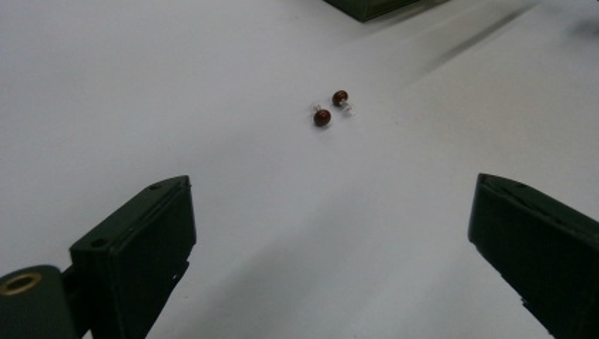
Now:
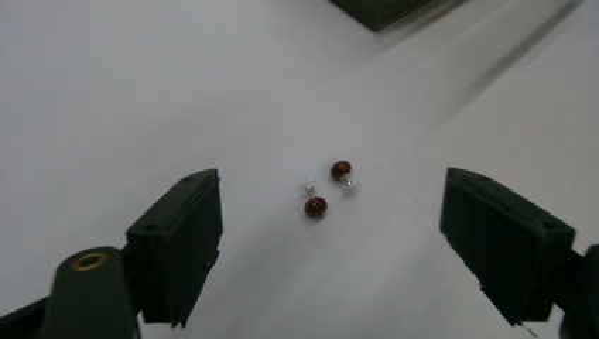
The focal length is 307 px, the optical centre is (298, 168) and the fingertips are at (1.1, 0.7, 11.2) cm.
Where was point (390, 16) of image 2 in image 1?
[375, 12]
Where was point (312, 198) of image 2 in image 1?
[320, 110]
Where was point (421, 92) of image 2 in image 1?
[399, 60]
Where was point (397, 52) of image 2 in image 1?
[378, 36]
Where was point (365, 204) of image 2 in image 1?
[360, 122]
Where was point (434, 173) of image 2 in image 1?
[410, 107]
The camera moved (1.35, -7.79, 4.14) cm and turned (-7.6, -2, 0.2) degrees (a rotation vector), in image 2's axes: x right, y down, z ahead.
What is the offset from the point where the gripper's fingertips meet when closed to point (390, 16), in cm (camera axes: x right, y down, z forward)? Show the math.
Same point in image 1: (375, 12)
Lens distortion: small
With the camera's turn undone = (375, 12) rotated by (7.6, 2, -0.2) degrees = (393, -46)
Shift in y = -46 - 16 = -62 px
Pixels from centre = -46 - 168 = -214 px
Depth = (focal length × move down - pixels from centre × move ahead) / shift = (307 × (-7.79) - (-214) × 4.14) / (-62) = (-2391.53 - (-885.96)) / (-62) = -1505.57 / (-62) = 24.3 cm
Right of the camera ≈ 7.4 cm
Down from the camera ≈ -12.3 cm
Offset = (right, down, depth) - fingertips = (7.4, -12.3, 24.3) - (1.1, 0.7, 11.2) = (6.3, -13.0, 13.1) cm
Between the fingers? no
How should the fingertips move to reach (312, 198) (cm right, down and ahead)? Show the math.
Same point in image 1: (320, 110)
Lens distortion: small
With the camera's turn undone = (320, 110) rotated by (7.6, 2, -0.2) degrees = (331, 66)
Shift in y = 66 - 198 = -132 px
Pixels from centre = 66 - 168 = -102 px
Depth = (focal length × move down - pixels from centre × move ahead) / shift = (307 × (-7.79) - (-102) × 4.14) / (-132) = (-2391.53 - (-422.28)) / (-132) = -1969.25 / (-132) = 14.9 cm
Right of the camera = (x - centre x) × depth / focal length = (312 - 298) × 14.9 / 307 = 0.7 cm
Down from the camera = (y - centre y) × depth / focal length = (198 - 168) × 14.9 / 307 = 1.5 cm
Offset = (right, down, depth) - fingertips = (0.7, 1.5, 14.9) - (1.1, 0.7, 11.2) = (-0.4, 0.8, 3.7) cm
Between the fingers? no
